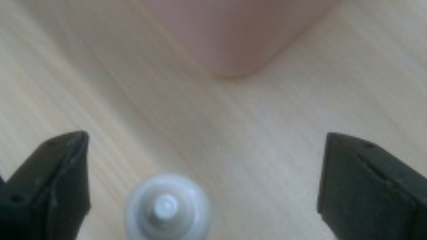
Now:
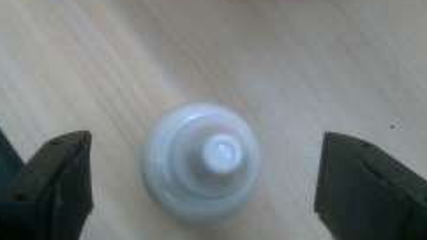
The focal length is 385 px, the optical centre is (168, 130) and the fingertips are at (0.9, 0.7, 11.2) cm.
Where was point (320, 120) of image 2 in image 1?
[272, 179]
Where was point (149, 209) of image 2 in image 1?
out of view
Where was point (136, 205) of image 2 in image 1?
out of view
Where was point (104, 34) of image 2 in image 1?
[98, 123]
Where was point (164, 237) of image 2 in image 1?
out of view
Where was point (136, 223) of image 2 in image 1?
out of view
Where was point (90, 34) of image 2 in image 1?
[87, 123]
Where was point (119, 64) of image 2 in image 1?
[110, 144]
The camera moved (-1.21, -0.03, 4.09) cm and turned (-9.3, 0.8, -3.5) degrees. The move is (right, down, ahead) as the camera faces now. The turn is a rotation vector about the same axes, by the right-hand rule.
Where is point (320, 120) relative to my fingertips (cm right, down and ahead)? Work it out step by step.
In image 1: (272, 179)
Lens distortion: small
Corrected for the turn = (272, 179) rotated by (9.3, -0.8, 3.5) degrees = (264, 122)
Shift in x = 264 - 320 = -56 px
Pixels from centre = 264 - 168 = 96 px
Depth = (focal length * move right - pixels from centre * move ahead) / shift = (385 * (-1.21) - 96 * 4.09) / (-56) = (-465.85 - 392.64) / (-56) = -858.49 / (-56) = 15.3 cm
Right of the camera = (x - centre x) * depth / focal length = (320 - 168) * 15.3 / 385 = 6.0 cm
Down from the camera = (y - centre y) * depth / focal length = (120 - 130) * 15.3 / 385 = -0.4 cm
From the fingertips = (right, down, depth) - fingertips = (6.0, -0.4, 15.3) - (0.9, 0.7, 11.2) = (5.1, -1.1, 4.1) cm
Between the fingers? no
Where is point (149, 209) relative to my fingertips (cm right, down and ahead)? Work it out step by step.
In image 1: out of view, so can't triangulate
Estimated depth: about 14.6 cm
Right of the camera = (x - centre x) * depth / focal length = (149 - 168) * 14.6 / 385 = -0.7 cm
Down from the camera = (y - centre y) * depth / focal length = (209 - 130) * 14.6 / 385 = 3.0 cm
From the fingertips = (right, down, depth) - fingertips = (-0.7, 3.0, 14.6) - (0.9, 0.7, 11.2) = (-1.6, 2.3, 3.4) cm
Between the fingers? no
